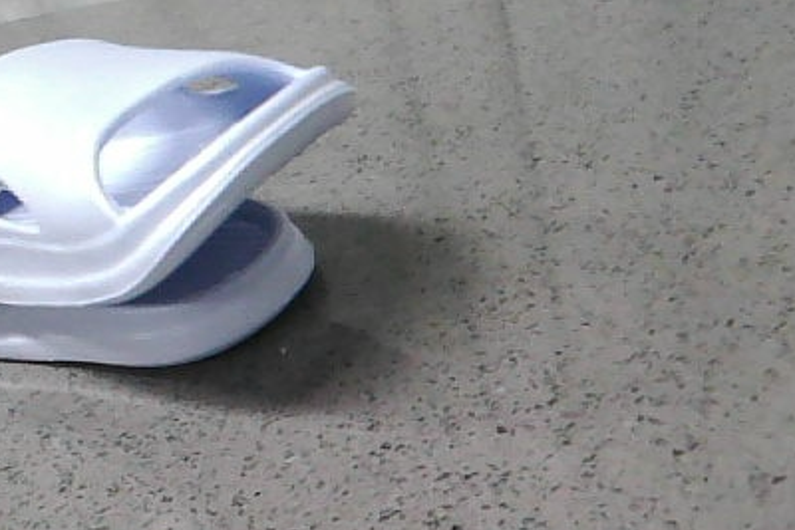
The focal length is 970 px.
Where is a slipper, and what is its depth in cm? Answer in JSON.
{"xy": [72, 221], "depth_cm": 26.5}
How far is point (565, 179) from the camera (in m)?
0.338
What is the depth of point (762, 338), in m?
0.251
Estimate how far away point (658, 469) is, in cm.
23.1
